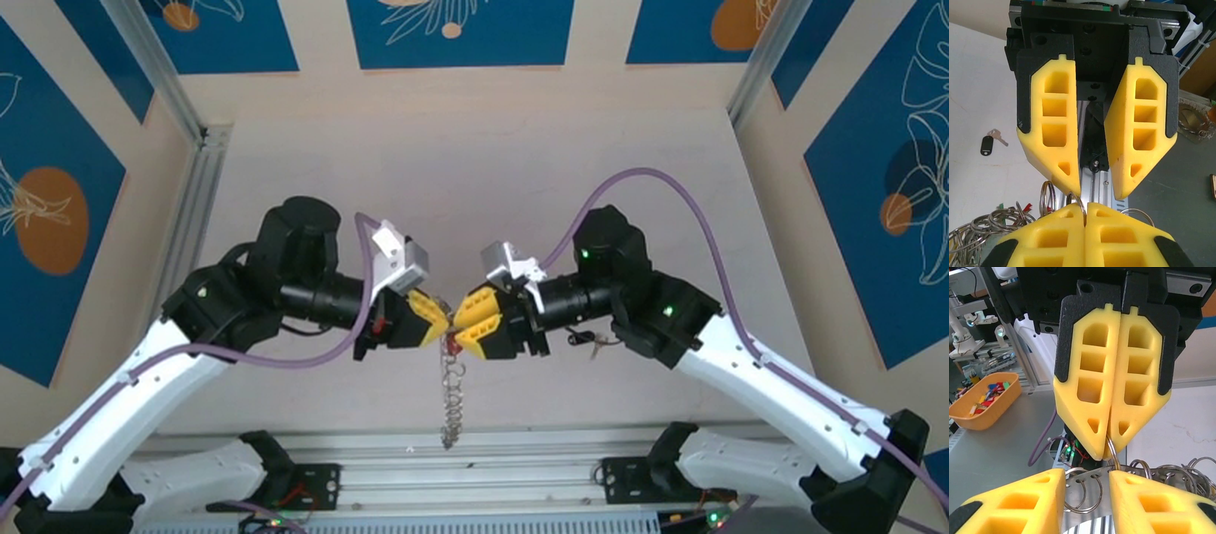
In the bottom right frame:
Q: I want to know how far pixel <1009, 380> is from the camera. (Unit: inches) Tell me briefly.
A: Looking through the camera, pixel <1009, 380> is about 31.6 inches away.
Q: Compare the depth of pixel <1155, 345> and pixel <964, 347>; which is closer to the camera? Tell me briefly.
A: Between pixel <1155, 345> and pixel <964, 347>, the one more in the foreground is pixel <1155, 345>.
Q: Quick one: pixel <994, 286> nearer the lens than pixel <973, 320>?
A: yes
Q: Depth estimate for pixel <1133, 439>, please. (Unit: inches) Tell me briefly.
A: The estimated depth of pixel <1133, 439> from the camera is 20.7 inches.
